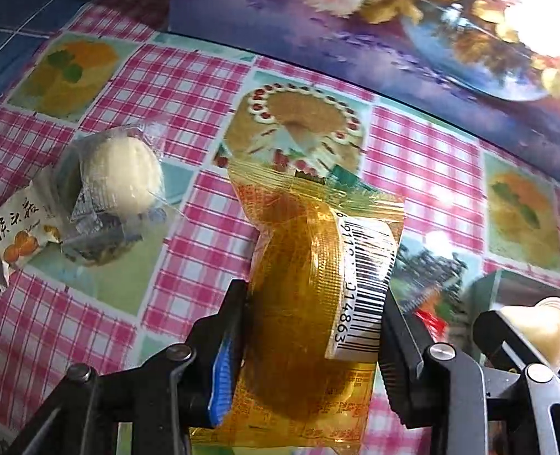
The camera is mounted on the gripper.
- the spot at [90, 180] distance to camera (cm): 19.3
- distance camera to the spot at [497, 159] (cm): 30.4
- the spot at [348, 100] z distance from camera (cm): 30.0
- lens-to-spot at [520, 84] distance (cm): 24.9
- the spot at [397, 3] z-depth (cm): 23.4
- the spot at [432, 313] depth value (cm): 23.4
- the spot at [249, 344] depth (cm): 10.6
